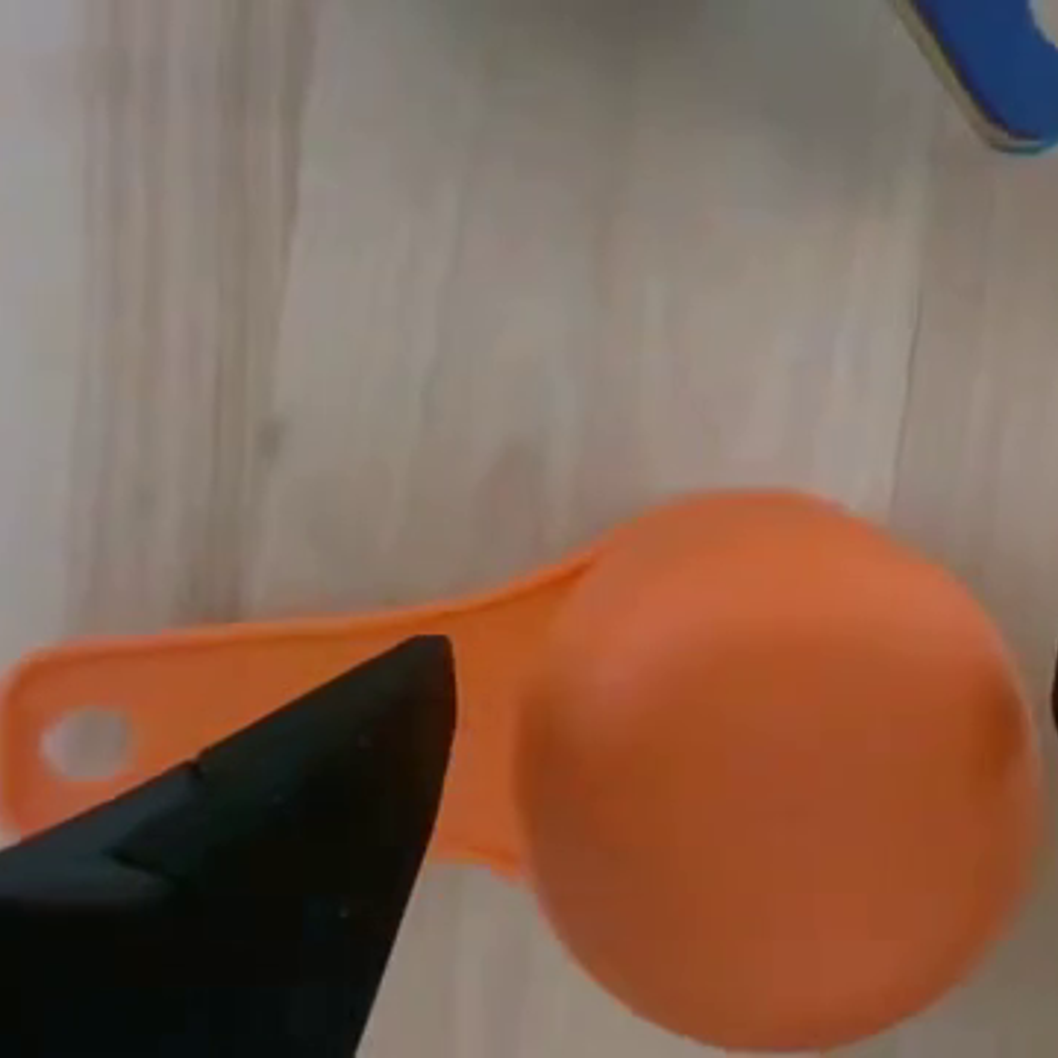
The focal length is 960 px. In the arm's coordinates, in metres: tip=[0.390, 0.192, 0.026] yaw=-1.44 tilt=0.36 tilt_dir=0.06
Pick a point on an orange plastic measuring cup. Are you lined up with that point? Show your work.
Orange plastic measuring cup: pixel (765, 768)
Spot straight below the gripper: (765, 688)
Gap right in the image ≈ -0.001 m
Gap up in the image ≈ -0.008 m
Image right, in the arm's axes = (cos(yaw), sin(yaw)) = (cos(-1.44), sin(-1.44)) = (0.130, -0.991)
Image up, in the arm's axes = (-sin(yaw), cos(yaw)) = (0.991, 0.130)
Move = gap right × image right + gap up × image up = -0.001 × (0.130, -0.991) + (-0.008) × (0.991, 0.130) = (-0.008, 0.000) m
Target = tip + move = (0.390, 0.192) + (-0.008, 0.000) = (0.382, 0.192) m
Distance to move = √((-0.008)² + 0.000²) = 0.008 m
Lined up (within 0.02 m)? 0.008 < 0.02, so yes
